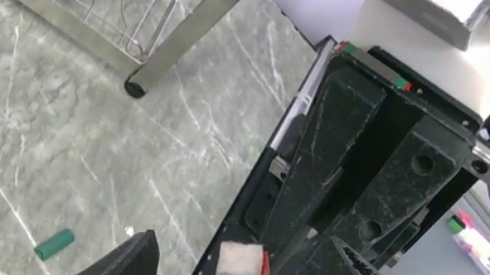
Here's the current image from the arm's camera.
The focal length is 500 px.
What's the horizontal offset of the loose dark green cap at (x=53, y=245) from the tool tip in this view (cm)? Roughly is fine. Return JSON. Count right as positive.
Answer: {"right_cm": -16}
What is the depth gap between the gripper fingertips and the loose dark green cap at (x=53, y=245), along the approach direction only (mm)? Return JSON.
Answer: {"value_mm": 129}
